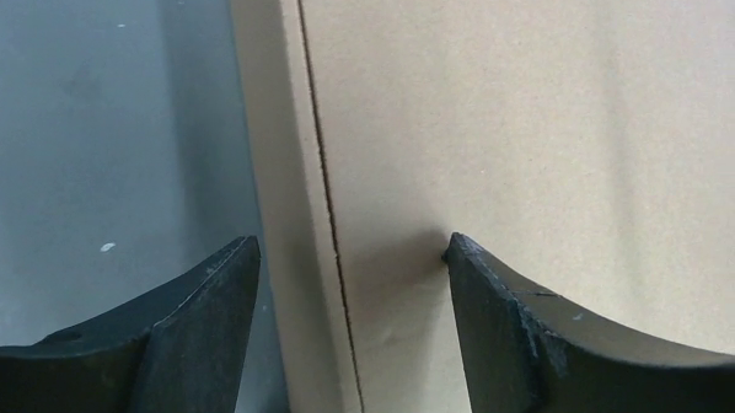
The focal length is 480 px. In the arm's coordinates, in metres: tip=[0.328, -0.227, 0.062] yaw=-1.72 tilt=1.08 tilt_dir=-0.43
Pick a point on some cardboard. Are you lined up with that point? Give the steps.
Cardboard: at (518, 86)
Spot straight below the gripper: (351, 248)
Offset right in the picture ≈ 0.055 m
Offset up in the picture ≈ 0.055 m
Picture right, in the arm's axes = (cos(yaw), sin(yaw)) = (cos(-1.72), sin(-1.72)) = (-0.149, -0.989)
Picture up, in the arm's axes = (-sin(yaw), cos(yaw)) = (0.989, -0.149)
Move = offset right × picture right + offset up × picture up = 0.055 × (-0.149, -0.989) + 0.055 × (0.989, -0.149) = (0.046, -0.063) m
New position = tip + move = (0.328, -0.227) + (0.046, -0.063) = (0.374, -0.290) m
Length of the move = √(0.046² + (-0.063)²) = 0.078 m
Lined up (within 0.02 m)? 0.078 ≥ 0.02, so no
